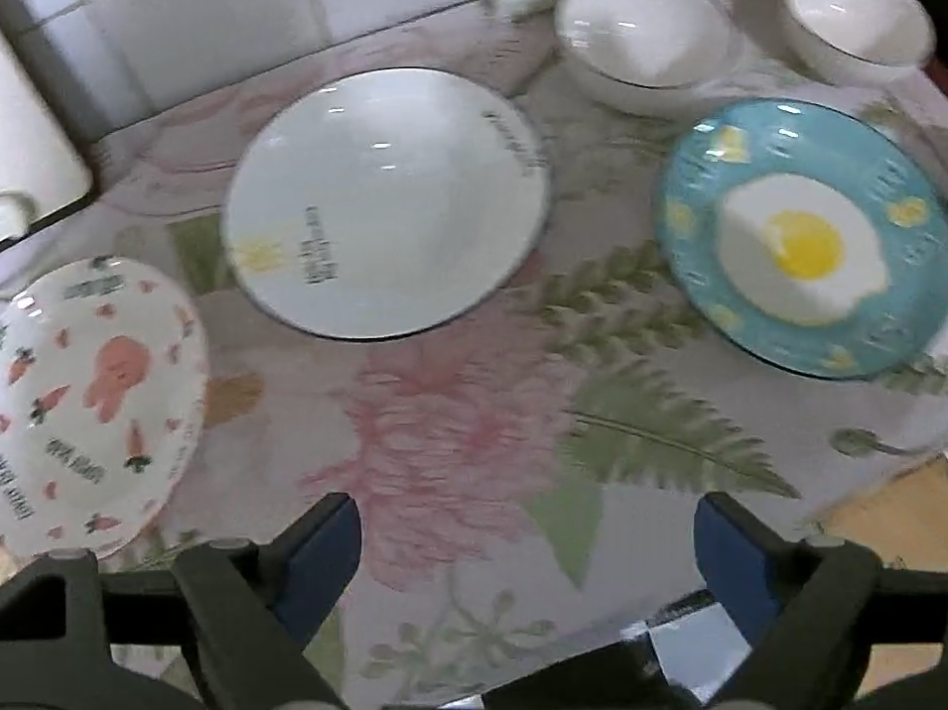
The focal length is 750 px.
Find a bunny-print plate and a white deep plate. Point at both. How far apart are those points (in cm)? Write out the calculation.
Bunny-print plate: pixel (77, 413), depth ≈ 41.9 cm
White deep plate: pixel (392, 197), depth ≈ 45.4 cm
Difference across the image ≈ 24.7 cm
Depth difference = 45.4 - 41.9 = 3.5 cm
Straight-line distance = √(difference across the image² + depth difference²) = √(24.7² + 3.5²) = 24.9 cm
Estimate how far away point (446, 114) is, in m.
0.470
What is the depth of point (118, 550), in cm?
38.4
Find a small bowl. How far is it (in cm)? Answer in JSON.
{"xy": [856, 28], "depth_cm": 51.0}
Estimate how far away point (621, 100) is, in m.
0.484
